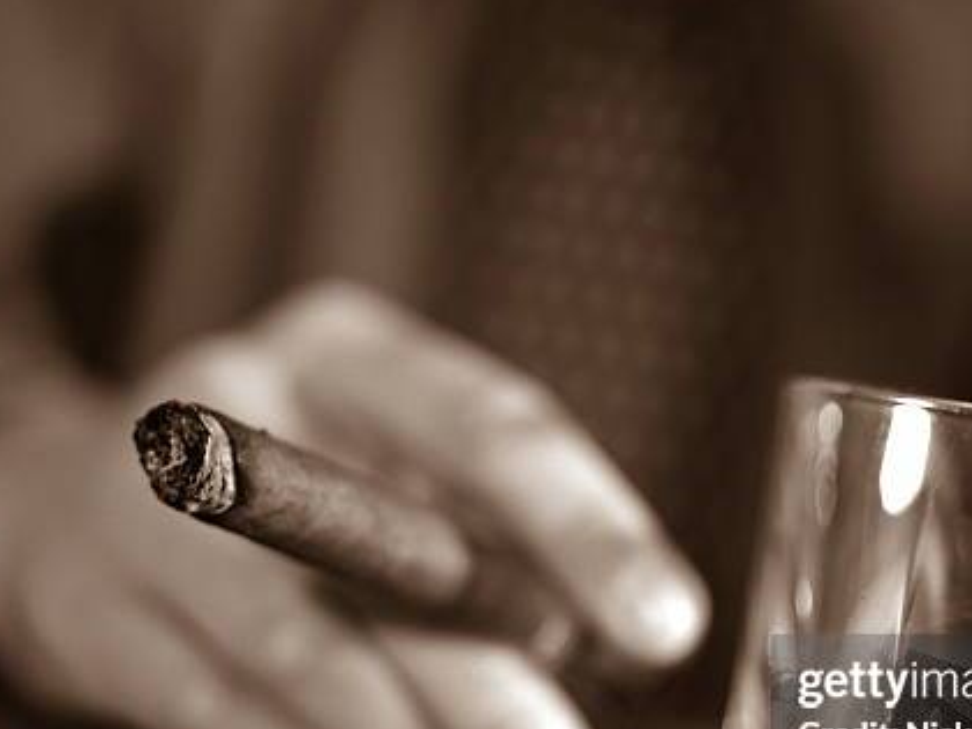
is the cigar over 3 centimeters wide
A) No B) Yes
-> A
